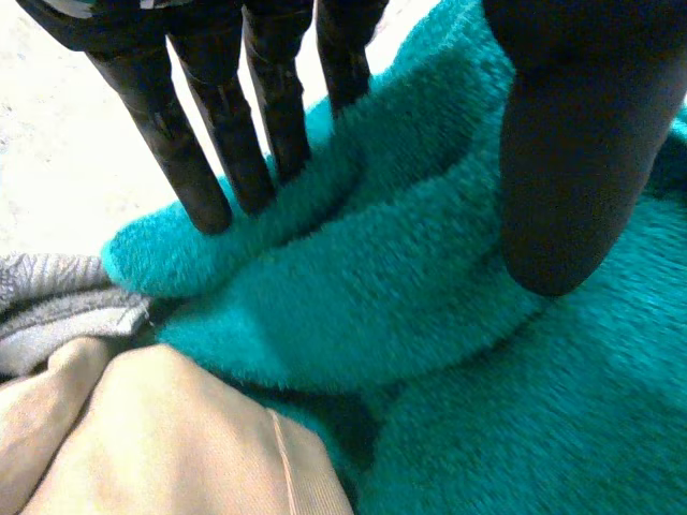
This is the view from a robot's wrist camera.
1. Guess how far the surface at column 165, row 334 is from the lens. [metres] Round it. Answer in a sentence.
From the viewpoint of this photo, the surface at column 165, row 334 is 0.18 metres away.
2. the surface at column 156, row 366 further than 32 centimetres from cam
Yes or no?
no
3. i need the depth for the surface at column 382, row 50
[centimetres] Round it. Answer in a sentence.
The range from the camera to the surface at column 382, row 50 is 52 centimetres.
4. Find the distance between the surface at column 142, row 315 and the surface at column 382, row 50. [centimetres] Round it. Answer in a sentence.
As the crow flies, the surface at column 142, row 315 to the surface at column 382, row 50 is 46 centimetres.
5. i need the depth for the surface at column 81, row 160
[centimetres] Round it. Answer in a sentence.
Seen from the camera, the surface at column 81, row 160 lies at a depth of 47 centimetres.
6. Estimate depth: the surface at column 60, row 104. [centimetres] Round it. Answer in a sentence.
Along the camera's viewing axis, the surface at column 60, row 104 is 45 centimetres out.
